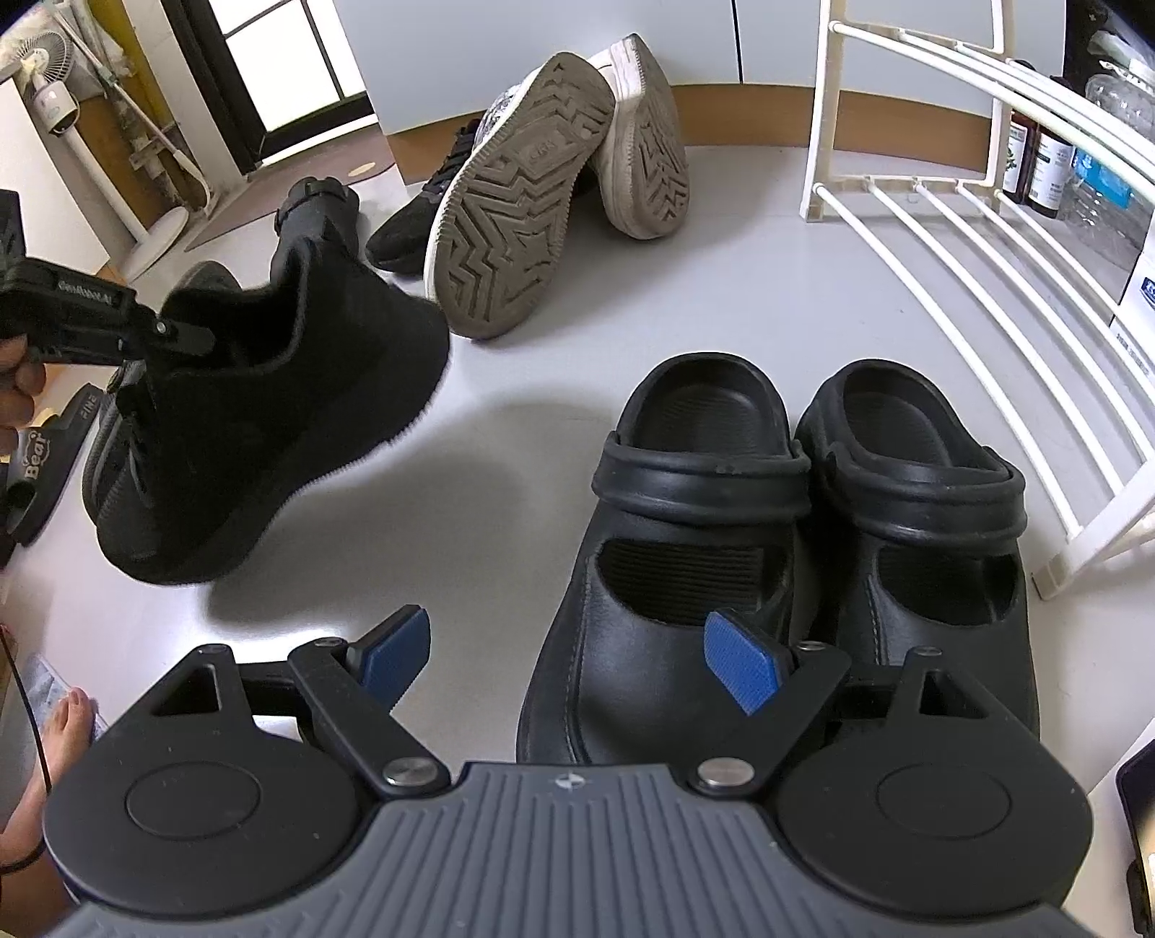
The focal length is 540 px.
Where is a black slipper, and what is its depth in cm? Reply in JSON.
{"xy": [699, 480], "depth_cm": 17.5}
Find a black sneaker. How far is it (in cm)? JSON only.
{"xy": [395, 249], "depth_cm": 46.3}
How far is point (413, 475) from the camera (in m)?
0.34
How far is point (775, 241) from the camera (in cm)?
42.6
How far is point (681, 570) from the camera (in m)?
0.19
